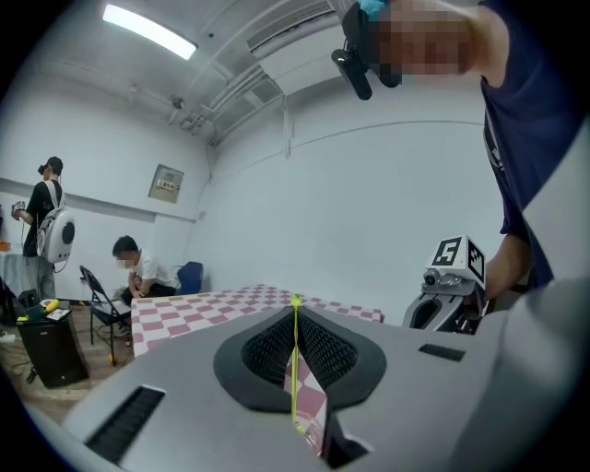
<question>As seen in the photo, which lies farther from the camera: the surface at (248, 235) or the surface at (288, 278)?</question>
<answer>The surface at (248, 235) lies farther out.</answer>
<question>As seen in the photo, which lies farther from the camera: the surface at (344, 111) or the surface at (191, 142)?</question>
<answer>The surface at (191, 142) lies farther out.</answer>
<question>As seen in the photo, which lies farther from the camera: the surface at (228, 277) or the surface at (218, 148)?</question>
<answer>The surface at (218, 148) lies farther out.</answer>
